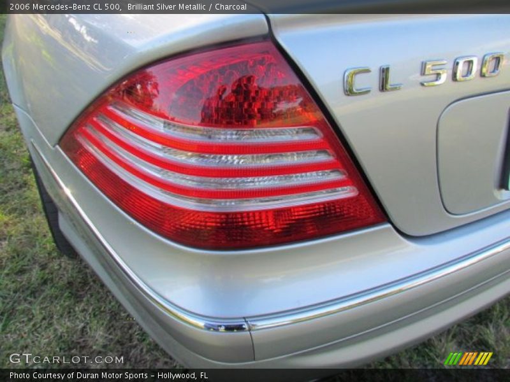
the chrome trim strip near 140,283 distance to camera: 97.6 cm.
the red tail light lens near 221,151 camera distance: 89.3 cm.
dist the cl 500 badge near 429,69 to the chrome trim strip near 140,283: 47.5 cm.
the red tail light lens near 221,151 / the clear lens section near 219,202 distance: 6.6 cm.
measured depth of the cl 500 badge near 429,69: 92.5 cm.
